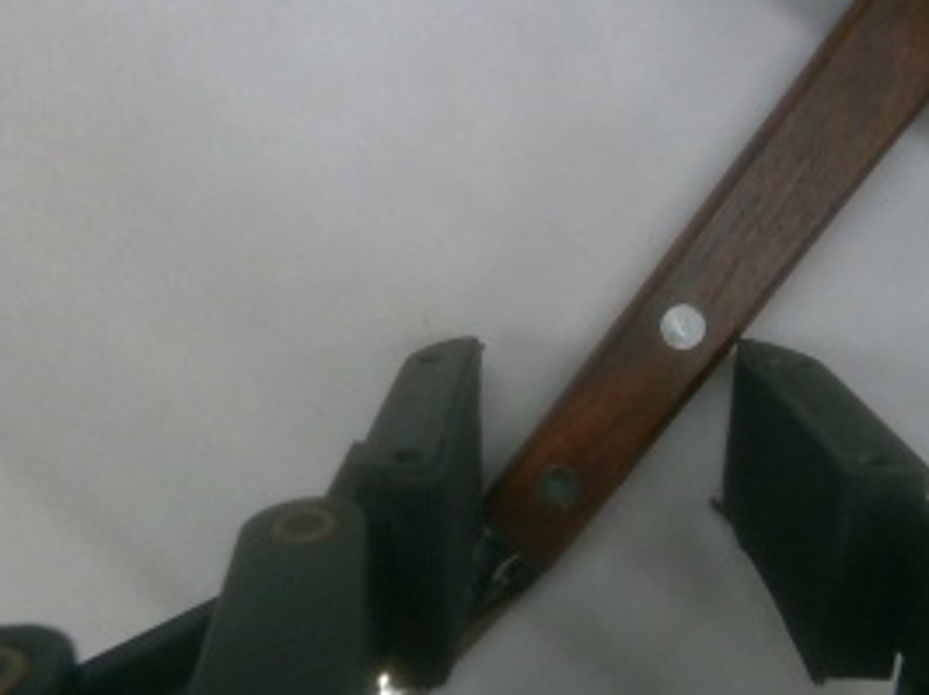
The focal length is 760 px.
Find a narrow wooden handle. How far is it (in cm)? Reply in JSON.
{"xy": [909, 26], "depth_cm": 9.8}
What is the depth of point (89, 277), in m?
0.11
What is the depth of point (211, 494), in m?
0.11
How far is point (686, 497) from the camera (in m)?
0.11
